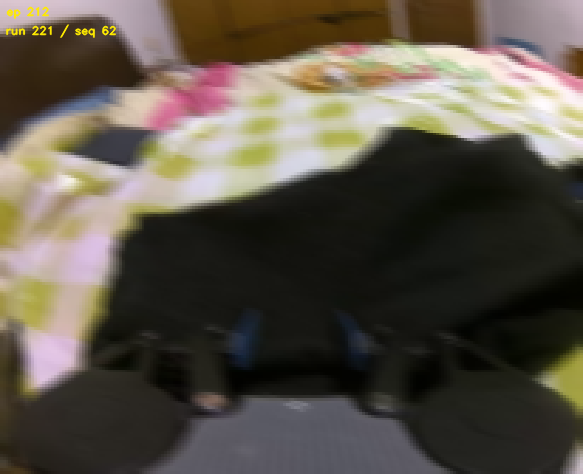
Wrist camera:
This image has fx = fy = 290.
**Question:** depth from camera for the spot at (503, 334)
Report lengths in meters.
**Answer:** 0.113 meters

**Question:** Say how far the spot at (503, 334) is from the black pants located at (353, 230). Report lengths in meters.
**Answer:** 0.104 meters

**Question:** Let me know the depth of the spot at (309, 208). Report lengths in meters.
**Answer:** 0.185 meters

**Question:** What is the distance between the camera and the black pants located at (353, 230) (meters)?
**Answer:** 0.168 meters

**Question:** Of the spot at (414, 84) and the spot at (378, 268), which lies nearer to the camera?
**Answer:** the spot at (378, 268)

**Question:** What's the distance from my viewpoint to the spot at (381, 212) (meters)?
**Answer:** 0.168 meters

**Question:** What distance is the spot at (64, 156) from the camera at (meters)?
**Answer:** 0.352 meters

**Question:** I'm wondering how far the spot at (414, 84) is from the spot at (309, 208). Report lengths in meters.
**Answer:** 0.515 meters

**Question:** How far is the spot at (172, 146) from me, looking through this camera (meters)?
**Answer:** 0.420 meters

